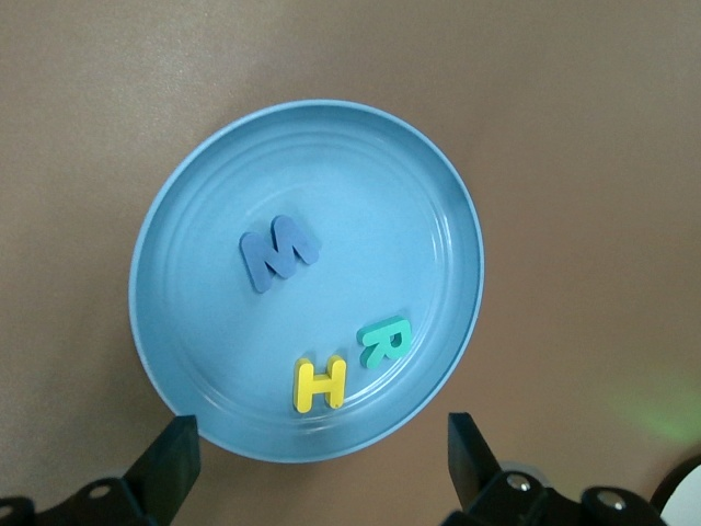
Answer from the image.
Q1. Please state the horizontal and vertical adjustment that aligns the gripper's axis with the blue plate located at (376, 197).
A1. 0.03 m to the right / 0.09 m up

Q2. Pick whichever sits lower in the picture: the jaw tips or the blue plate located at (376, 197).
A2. the jaw tips

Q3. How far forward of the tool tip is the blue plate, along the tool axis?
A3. 0.10 m

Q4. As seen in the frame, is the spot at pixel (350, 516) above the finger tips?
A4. no

